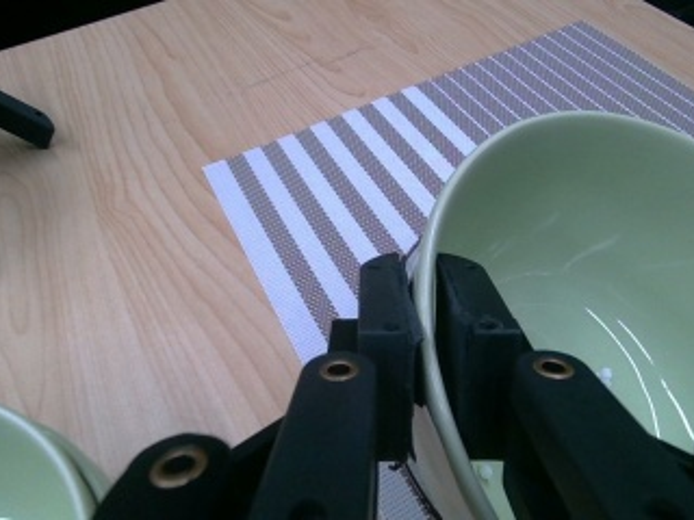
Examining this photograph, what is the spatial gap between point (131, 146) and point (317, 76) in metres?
0.132

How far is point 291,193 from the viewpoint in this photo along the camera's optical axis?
274 millimetres

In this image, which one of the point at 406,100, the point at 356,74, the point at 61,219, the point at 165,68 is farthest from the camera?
the point at 165,68

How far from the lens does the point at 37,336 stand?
0.237 metres

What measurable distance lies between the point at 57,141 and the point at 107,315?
0.147 meters

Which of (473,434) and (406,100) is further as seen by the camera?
(406,100)

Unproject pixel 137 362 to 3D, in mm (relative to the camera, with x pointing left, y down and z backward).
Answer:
(96, 47, -224)

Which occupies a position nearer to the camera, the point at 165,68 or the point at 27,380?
the point at 27,380

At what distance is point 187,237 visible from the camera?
10.36 inches

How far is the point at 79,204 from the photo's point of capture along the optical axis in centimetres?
28.5

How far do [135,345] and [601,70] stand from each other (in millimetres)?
338

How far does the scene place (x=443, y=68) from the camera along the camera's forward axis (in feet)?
1.081

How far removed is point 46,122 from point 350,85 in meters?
0.191

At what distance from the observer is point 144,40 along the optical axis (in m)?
0.379

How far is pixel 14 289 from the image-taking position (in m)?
0.254

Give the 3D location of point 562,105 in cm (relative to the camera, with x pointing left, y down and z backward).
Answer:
(-14.2, -10.2, -29.9)

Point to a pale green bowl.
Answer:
(638, 250)

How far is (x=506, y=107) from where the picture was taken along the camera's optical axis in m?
0.301
